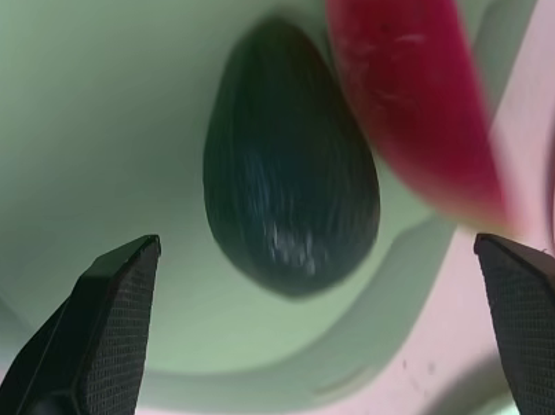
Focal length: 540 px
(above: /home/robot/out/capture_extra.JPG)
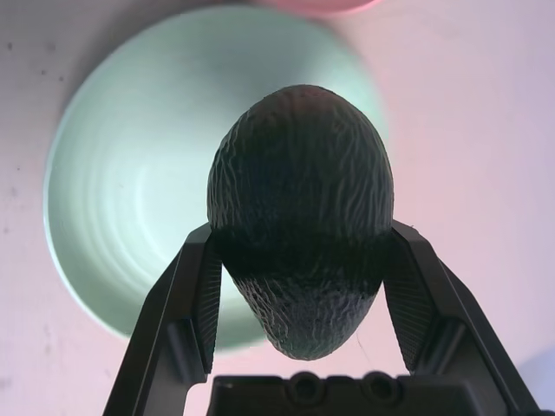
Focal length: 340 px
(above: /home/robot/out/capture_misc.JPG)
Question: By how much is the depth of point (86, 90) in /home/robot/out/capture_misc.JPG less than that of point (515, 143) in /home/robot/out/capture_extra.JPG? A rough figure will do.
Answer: 9 cm.

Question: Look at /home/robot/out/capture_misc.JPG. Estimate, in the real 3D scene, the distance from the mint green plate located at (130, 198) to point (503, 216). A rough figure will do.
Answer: Roughly 30 cm.

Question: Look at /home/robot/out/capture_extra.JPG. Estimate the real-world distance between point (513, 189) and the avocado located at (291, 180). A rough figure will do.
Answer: Roughly 11 cm.

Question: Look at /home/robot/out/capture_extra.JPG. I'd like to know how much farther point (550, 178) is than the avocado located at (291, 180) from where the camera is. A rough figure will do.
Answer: Roughly 6 cm.

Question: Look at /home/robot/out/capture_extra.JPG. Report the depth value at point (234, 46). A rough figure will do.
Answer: Roughly 20 cm.

